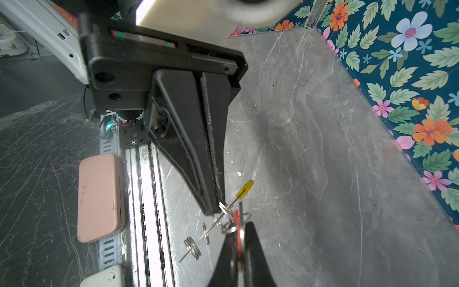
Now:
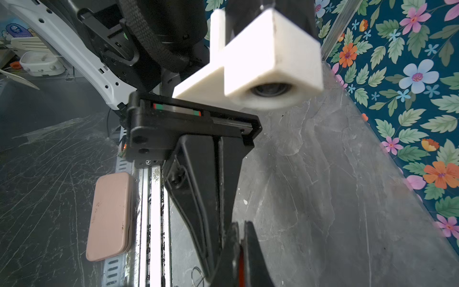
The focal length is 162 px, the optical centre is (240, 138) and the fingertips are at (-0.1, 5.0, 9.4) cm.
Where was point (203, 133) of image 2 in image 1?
[181, 67]
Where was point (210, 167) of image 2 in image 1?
[195, 105]
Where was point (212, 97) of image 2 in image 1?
[186, 22]
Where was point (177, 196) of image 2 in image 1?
[163, 145]
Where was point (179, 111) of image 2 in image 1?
[147, 41]
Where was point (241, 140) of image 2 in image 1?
[226, 77]
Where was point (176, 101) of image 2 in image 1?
[142, 29]
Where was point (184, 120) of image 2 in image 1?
[156, 52]
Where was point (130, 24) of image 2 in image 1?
out of view
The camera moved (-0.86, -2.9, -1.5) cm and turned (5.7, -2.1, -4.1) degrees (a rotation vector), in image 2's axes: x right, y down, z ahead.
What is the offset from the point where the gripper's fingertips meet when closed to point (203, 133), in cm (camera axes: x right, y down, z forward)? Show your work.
Match in image 1: (181, 67)
Lens distortion: small
Corrected for the turn = (181, 67) rotated by (-5.7, 2.1, 4.1) degrees = (194, 83)
Shift in y = 83 − 133 = -50 px
Pixels from centre = 83 − 138 = -55 px
Depth = (focal length × move down − pixels from centre × move ahead) ÷ shift = (162 × (-2.9) − (-55) × (-1.5)) ÷ (-50) = (-469.8 − 82.5) ÷ (-50) = -552.3 ÷ (-50) = 11.0 cm
Right of the camera = (x − centre x) × depth ÷ focal length = (203 − 240) × 11.0 ÷ 162 = -2.5 cm
Down from the camera = (y − centre y) × depth ÷ focal length = (133 − 138) × 11.0 ÷ 162 = -0.3 cm
From the fingertips = (right, down, depth) − fingertips = (-2.5, -0.3, 11.0) − (-0.1, 5.0, 9.4) = (-2.4, -5.3, 1.6) cm
If I closed now, would that point be between the fingertips? no
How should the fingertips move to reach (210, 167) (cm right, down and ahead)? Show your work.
Match in image 1: (195, 105)
Lens distortion: small
Corrected for the turn = (195, 105) rotated by (-5.7, 2.1, 4.1) degrees = (204, 119)
Shift in y = 119 − 167 = -48 px
Pixels from centre = 119 − 138 = -19 px
Depth = (focal length × move down − pixels from centre × move ahead) ÷ shift = (162 × (-2.9) − (-19) × (-1.5)) ÷ (-48) = (-469.8 − 28.5) ÷ (-48) = -498.3 ÷ (-48) = 10.4 cm
Right of the camera ≈ -1.9 cm
Down from the camera ≈ 1.7 cm
From the fingertips = (right, down, depth) − fingertips = (-1.9, 1.7, 10.4) − (-0.1, 5.0, 9.4) = (-1.8, -3.3, 1.0) cm
If I closed now, would that point be between the fingertips? no
